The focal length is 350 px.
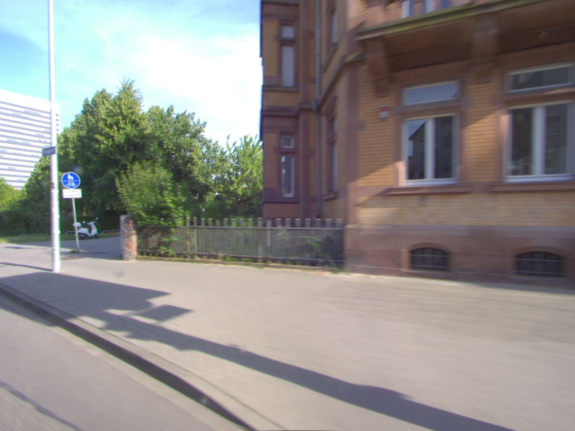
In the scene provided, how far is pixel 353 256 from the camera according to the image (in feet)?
26.3

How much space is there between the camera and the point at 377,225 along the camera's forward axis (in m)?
7.81

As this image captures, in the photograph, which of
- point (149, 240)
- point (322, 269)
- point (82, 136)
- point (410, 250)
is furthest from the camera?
point (82, 136)

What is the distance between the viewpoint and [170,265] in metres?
9.35

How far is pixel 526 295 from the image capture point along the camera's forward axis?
5737 mm

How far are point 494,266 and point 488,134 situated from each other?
248 centimetres

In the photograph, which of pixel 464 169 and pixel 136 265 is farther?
pixel 136 265

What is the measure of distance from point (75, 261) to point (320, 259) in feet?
25.1

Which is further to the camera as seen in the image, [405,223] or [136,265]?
[136,265]

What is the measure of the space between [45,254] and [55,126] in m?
5.74

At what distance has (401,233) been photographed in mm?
7525

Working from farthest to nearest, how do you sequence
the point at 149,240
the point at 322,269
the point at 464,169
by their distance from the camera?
the point at 149,240
the point at 322,269
the point at 464,169

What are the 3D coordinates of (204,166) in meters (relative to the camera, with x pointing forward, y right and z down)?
(38.60, -9.02, -5.11)

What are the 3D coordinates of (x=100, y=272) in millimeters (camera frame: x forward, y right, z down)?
(8611, -4523, 1336)

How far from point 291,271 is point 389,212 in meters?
2.61

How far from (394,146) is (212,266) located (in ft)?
17.2

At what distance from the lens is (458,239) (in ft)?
23.0

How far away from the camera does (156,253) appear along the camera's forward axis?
35.8 ft

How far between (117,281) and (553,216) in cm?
867

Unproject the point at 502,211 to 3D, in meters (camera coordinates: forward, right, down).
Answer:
(6.76, 4.20, -0.08)

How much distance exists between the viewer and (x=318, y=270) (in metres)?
8.31

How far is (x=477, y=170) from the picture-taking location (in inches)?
273

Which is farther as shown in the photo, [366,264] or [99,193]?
[99,193]
